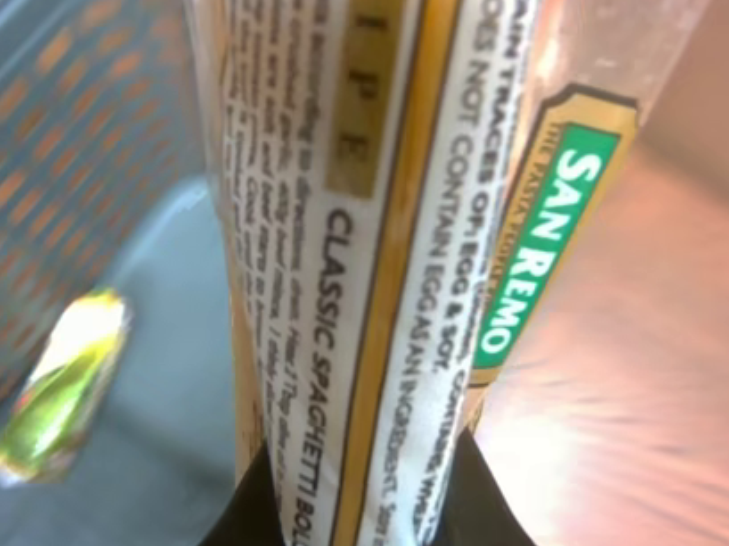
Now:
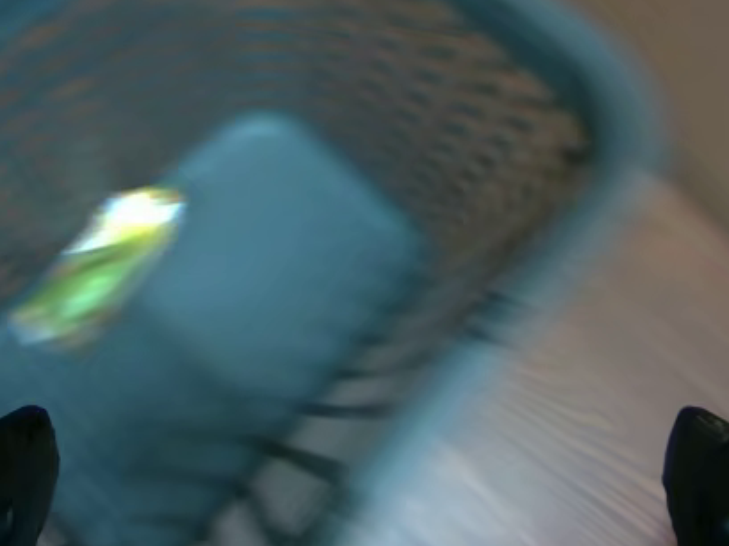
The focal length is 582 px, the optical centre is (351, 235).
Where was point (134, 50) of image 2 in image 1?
[26, 178]
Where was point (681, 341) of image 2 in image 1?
[675, 307]
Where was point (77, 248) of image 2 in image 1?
[39, 372]
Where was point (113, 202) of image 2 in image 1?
[59, 316]
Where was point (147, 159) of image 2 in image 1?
[82, 265]
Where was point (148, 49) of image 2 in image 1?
[42, 170]
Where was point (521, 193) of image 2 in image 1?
hidden
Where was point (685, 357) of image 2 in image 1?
[682, 323]
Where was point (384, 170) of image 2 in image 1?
hidden
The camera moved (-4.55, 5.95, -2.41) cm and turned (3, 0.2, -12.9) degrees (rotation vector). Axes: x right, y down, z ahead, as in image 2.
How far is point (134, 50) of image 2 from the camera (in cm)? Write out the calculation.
Match in image 1: (26, 178)
Lens distortion: small
Corrected for the turn = (26, 178) rotated by (-3, -0.2, 12.9) degrees = (43, 137)
Shift in x = 43 - 134 = -91 px
Pixels from centre = 43 - 351 = -308 px
Depth = (focal length * move right - pixels from centre * move ahead) / shift = (582 * (-4.55) - (-308) * (-2.41)) / (-91) = (-2648.1 - 742.28) / (-91) = -3390.38 / (-91) = 37.3 cm
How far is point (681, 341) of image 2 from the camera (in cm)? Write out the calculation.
Match in image 1: (675, 307)
Lens distortion: small
Corrected for the turn = (675, 307) rotated by (-3, -0.2, 12.9) degrees = (648, 409)
Shift in y = 409 - 341 = 68 px
Pixels from centre = 409 - 235 = 174 px
Depth = (focal length * move down - pixels from centre * move ahead) / shift = (582 * 5.95 - 174 * (-2.41)) / 68 = (3462.9 - (-419.34)) / 68 = 3882.24 / 68 = 57.1 cm
